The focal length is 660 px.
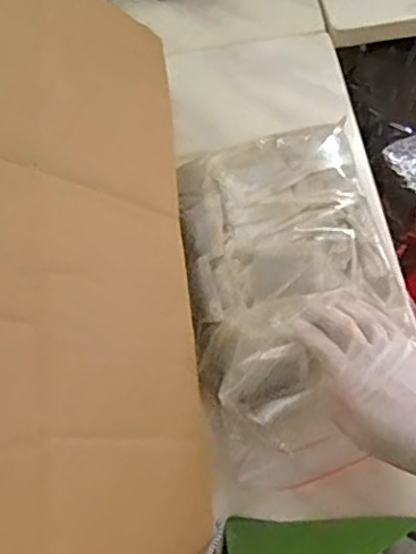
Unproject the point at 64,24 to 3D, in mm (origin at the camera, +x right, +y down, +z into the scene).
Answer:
(-120, -211, 530)

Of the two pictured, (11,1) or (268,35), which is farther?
(268,35)

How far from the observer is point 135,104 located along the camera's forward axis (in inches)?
22.70

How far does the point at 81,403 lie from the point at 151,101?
0.956ft

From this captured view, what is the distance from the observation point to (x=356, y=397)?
49.0 cm

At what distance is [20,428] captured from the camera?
399 millimetres

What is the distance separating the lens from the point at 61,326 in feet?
1.468

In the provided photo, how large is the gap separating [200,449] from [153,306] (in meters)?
0.114

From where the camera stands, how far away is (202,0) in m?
0.755

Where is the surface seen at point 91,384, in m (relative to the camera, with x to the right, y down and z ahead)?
(-0.078, 0.070, 0.453)

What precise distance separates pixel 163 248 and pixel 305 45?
330mm

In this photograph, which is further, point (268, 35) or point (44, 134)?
point (268, 35)

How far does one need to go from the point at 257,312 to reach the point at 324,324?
0.060m

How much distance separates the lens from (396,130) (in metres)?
0.954

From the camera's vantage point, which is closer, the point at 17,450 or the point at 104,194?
the point at 17,450

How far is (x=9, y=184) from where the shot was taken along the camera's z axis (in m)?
0.455

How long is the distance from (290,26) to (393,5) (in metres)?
0.124

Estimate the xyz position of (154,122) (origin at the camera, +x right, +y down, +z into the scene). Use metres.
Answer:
(-0.049, -0.143, 0.592)

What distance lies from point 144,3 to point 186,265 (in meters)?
0.374

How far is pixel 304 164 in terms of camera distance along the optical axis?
0.589 metres

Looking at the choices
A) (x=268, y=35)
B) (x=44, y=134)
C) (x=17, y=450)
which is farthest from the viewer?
(x=268, y=35)

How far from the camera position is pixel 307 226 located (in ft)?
1.853

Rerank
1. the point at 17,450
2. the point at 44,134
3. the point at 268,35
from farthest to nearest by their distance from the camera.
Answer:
the point at 268,35
the point at 44,134
the point at 17,450
